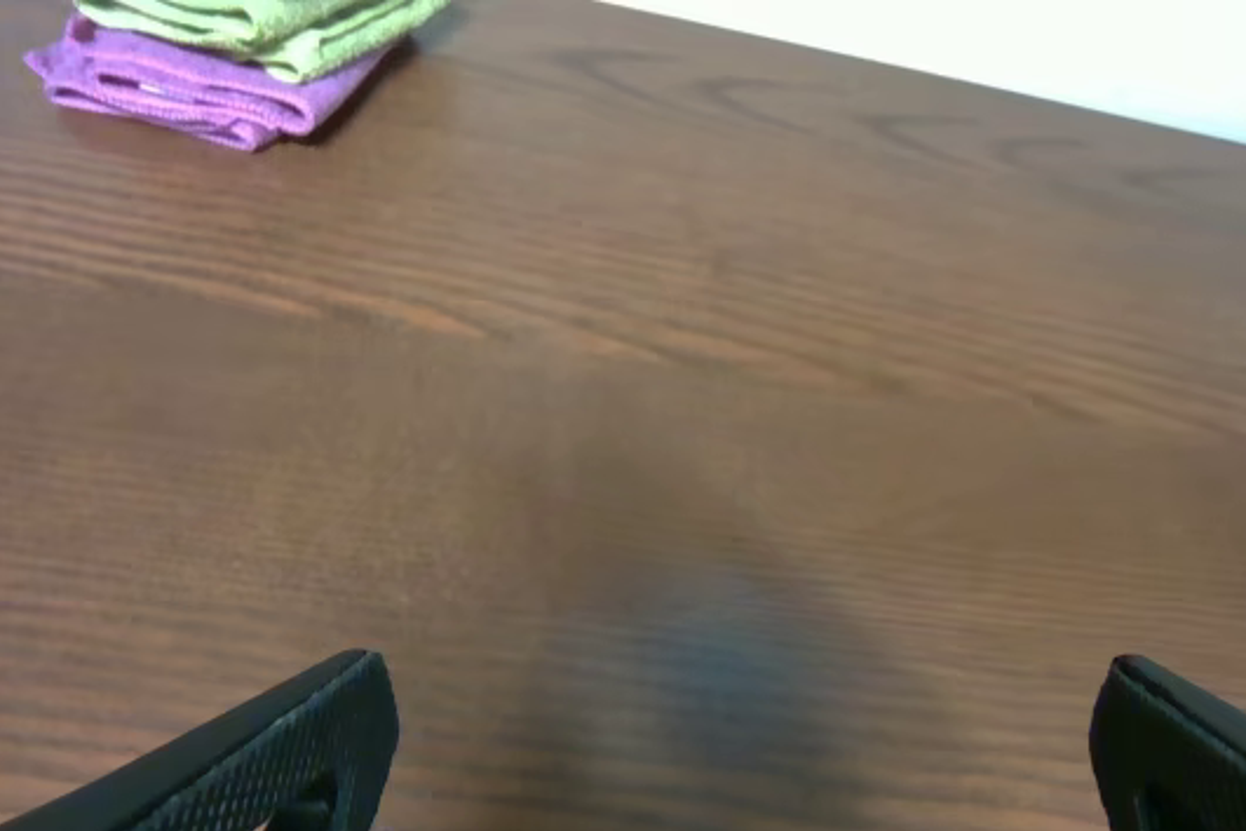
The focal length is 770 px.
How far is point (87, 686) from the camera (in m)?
0.20
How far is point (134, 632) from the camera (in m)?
0.20
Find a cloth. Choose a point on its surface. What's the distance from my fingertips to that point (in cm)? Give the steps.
Where the fingertips would meet: at (730, 693), depth ≈ 9.5 cm
Cloth: at (113, 71), depth ≈ 32.6 cm
Forward = object depth − fingertip depth = 32.6 − 9.5 = 23.1 cm
Right of the fingertips ≈ -26.9 cm
Down from the fingertips ≈ -18.6 cm
Distance = √(forward² + right² + down²) = √(23.1² + (-26.9)² + (-18.6)²) = 40.0 cm
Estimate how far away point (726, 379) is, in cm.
31.8
